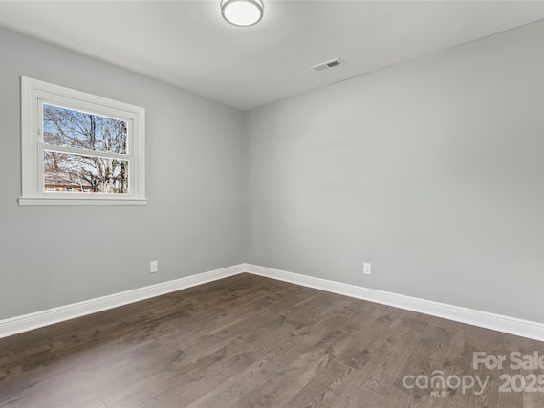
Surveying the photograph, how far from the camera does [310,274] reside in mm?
3621

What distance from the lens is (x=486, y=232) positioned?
2.47m

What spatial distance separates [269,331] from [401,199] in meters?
1.89

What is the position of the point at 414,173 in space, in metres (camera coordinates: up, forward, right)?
(0.31, 2.83, 1.46)

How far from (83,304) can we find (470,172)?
388 cm

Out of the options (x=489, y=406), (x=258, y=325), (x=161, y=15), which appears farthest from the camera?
(x=258, y=325)

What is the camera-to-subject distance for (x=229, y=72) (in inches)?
120

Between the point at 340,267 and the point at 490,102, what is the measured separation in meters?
2.17

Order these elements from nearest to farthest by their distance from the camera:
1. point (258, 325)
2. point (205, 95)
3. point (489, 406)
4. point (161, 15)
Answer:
point (489, 406)
point (161, 15)
point (258, 325)
point (205, 95)

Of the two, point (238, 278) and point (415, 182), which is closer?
point (415, 182)

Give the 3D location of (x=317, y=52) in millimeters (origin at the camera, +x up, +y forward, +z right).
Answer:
(1470, 2642, 442)

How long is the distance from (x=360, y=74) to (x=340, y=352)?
9.32ft

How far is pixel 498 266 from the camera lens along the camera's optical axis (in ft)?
7.91

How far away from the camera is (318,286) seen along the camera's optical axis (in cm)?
352

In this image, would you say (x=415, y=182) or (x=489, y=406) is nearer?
(x=489, y=406)

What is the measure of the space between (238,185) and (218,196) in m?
0.44

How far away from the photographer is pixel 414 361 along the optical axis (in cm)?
192

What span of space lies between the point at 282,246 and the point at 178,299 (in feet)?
5.13

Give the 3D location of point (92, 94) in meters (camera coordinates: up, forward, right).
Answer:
(1.10, 2.68, -1.80)

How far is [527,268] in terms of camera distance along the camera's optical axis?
2.30 meters

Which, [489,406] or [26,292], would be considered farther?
[26,292]

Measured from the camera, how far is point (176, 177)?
344 cm

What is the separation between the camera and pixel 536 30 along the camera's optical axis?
2.25 m
